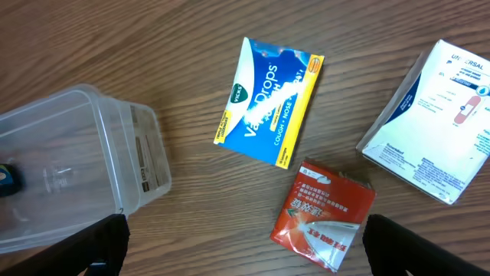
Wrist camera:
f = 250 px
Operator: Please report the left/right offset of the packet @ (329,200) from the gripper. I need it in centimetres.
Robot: Lining my fingers up with the packet @ (329,200) takes a sideways move of 8.0 cm right.
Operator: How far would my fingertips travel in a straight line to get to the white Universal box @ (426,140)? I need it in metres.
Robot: The white Universal box @ (426,140) sits 0.187 m from the gripper's fingertips.
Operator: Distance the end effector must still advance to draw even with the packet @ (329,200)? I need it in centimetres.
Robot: The axial distance from the jaws to the packet @ (329,200) is 11.4 cm.
